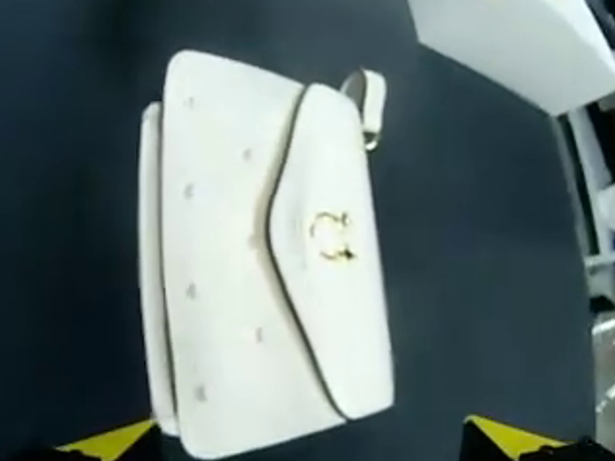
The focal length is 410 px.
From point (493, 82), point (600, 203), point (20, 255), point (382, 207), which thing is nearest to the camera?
point (20, 255)

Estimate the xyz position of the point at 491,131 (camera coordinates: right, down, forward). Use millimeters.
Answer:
(214, -120, 441)

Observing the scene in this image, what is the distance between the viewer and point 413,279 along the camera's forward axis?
12.55 inches

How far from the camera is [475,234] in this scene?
1.231 feet

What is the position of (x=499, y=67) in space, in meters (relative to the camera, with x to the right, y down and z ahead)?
(0.237, -0.211, 0.450)

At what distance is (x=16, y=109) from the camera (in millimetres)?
198

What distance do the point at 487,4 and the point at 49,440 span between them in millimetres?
502

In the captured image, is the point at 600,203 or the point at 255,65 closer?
the point at 255,65

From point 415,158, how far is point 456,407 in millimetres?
221

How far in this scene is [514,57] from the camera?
428 millimetres

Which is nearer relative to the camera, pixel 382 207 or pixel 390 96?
pixel 382 207

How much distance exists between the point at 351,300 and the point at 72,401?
161 mm

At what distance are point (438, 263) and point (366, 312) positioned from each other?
0.471 feet

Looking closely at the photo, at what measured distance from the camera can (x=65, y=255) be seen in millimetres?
198

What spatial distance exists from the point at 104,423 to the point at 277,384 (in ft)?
0.330

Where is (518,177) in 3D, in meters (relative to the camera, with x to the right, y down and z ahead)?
(0.253, -0.068, 0.449)

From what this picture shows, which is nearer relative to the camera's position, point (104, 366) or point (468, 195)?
point (104, 366)

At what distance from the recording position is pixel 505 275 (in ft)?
1.269

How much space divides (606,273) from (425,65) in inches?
83.53

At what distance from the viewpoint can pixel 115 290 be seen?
0.684 ft

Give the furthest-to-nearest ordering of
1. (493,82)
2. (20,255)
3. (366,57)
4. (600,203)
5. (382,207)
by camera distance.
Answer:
1. (600,203)
2. (493,82)
3. (366,57)
4. (382,207)
5. (20,255)

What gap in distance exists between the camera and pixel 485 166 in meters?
0.414

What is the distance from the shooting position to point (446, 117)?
1.307 feet
